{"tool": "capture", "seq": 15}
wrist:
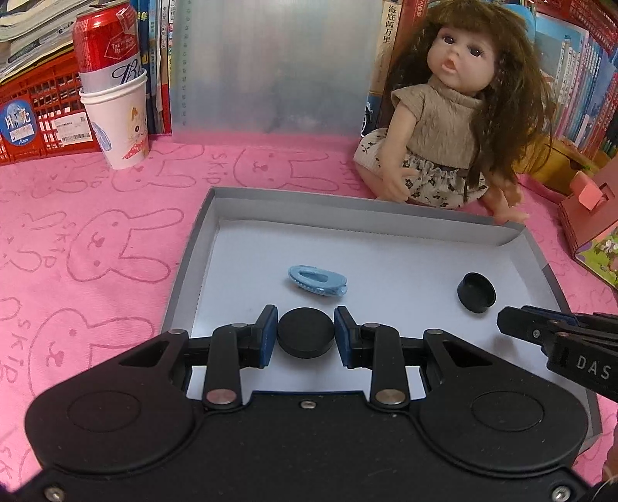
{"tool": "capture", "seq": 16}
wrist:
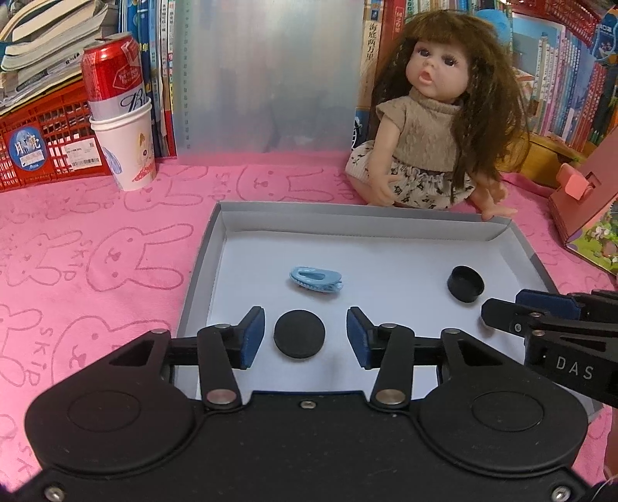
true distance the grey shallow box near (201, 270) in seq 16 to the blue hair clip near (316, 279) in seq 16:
8.2 cm
